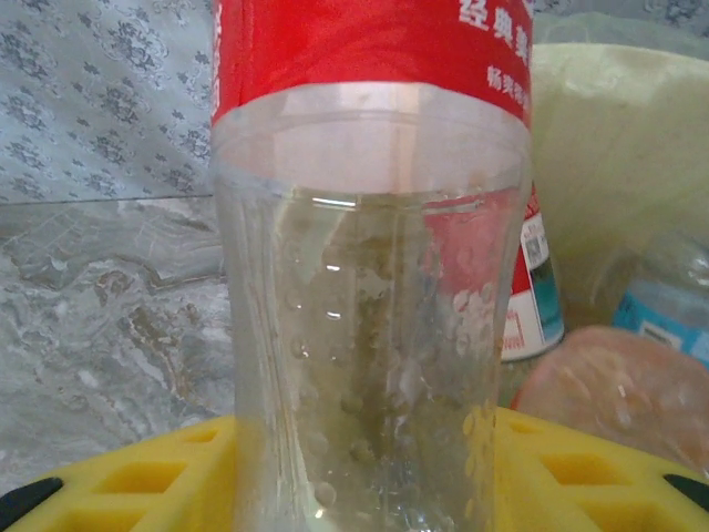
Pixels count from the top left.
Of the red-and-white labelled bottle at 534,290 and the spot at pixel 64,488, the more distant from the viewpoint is the red-and-white labelled bottle at 534,290.
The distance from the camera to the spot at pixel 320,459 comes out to 6.2 cm.
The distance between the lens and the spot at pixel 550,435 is 7.5 cm.
